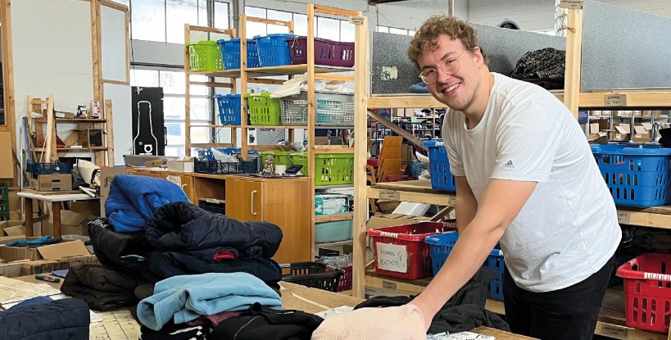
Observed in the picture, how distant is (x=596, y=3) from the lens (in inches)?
124

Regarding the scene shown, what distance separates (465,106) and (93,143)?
7.77 meters

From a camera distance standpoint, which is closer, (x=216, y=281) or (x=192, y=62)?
(x=216, y=281)

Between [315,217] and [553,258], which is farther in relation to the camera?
[315,217]

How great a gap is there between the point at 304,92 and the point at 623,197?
3.92m

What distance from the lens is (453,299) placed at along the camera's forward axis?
6.35 ft

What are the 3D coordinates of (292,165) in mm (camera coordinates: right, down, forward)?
(-390, -37, 6360)

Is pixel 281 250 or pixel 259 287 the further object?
pixel 281 250

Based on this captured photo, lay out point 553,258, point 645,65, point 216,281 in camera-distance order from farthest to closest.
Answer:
point 645,65 → point 553,258 → point 216,281

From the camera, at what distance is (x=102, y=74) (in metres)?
9.19

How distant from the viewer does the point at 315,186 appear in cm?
611

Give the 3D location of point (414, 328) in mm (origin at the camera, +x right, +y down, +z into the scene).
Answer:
(155, 310, 1368)

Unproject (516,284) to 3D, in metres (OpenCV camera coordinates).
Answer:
(0.56, 0.35, 2.16)

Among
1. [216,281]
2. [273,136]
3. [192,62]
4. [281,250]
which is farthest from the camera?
[273,136]

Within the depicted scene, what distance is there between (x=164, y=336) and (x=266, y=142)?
12.2 meters

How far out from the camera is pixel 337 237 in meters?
6.27

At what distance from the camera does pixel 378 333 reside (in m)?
1.33

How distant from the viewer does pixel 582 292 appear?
2049mm

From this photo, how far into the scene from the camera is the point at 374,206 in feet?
27.1

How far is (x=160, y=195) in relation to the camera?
6.85 ft

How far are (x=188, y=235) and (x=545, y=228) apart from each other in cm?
98

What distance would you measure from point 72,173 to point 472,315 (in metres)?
6.42

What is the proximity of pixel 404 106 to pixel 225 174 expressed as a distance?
3.10m
